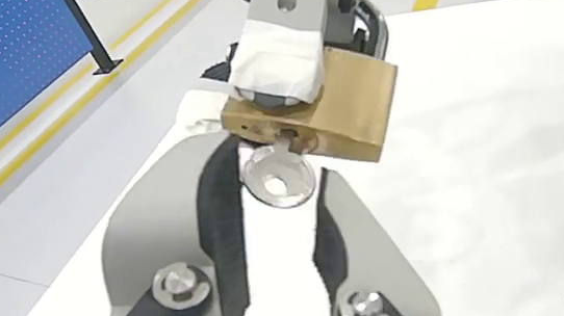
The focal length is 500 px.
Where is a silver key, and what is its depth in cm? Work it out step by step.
Location: (278, 180)
Edge pixels: (254, 154), (303, 203)
Size in the image = √((303 − 254)² + (203 − 154)²) = 69 px
True size ≈ 1.8 cm
Depth = focal length × true size ÷ size in the image = 500 × 1.8 ÷ 69 = 13.0 cm
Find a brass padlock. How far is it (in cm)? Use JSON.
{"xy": [327, 110], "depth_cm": 13.2}
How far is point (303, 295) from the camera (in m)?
0.39
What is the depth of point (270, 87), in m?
0.13
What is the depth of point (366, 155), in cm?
13.4
